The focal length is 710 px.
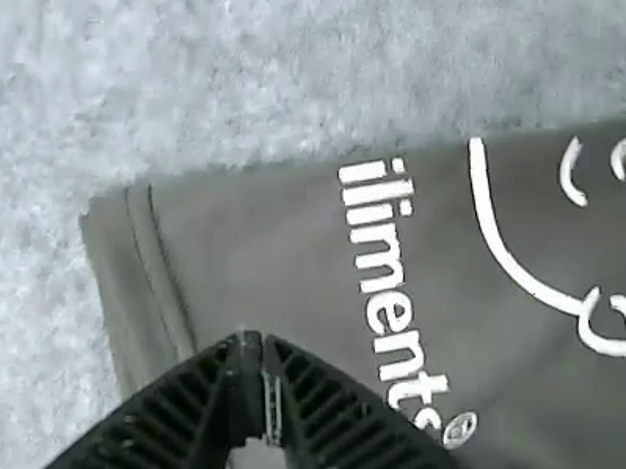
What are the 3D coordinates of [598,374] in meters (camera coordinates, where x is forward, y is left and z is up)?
(0.200, -0.078, -0.038)

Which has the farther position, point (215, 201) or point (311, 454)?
point (215, 201)

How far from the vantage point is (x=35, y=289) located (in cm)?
20.8

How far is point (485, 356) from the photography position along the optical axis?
0.198 m

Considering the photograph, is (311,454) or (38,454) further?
(38,454)

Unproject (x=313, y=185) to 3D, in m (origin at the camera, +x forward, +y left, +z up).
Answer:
(0.199, 0.000, 0.014)

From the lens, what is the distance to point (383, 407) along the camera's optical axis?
10.6 cm

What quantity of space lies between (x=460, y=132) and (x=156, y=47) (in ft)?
0.286

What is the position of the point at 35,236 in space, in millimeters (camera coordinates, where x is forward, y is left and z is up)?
(205, 81, 0)

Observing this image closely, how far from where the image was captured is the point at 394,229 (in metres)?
0.199

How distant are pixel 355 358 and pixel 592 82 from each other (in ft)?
0.324

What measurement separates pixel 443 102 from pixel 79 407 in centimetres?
14.0

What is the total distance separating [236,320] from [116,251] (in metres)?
0.039

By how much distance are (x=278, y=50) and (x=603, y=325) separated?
0.382 feet

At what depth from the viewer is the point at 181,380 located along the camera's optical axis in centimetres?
11.3

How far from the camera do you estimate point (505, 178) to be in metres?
0.198

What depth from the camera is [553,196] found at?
19.9 cm

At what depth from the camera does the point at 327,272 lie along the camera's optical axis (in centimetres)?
19.8

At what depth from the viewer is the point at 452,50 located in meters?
0.196

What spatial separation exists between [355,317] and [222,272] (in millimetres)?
39

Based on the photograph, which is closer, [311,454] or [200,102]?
[311,454]
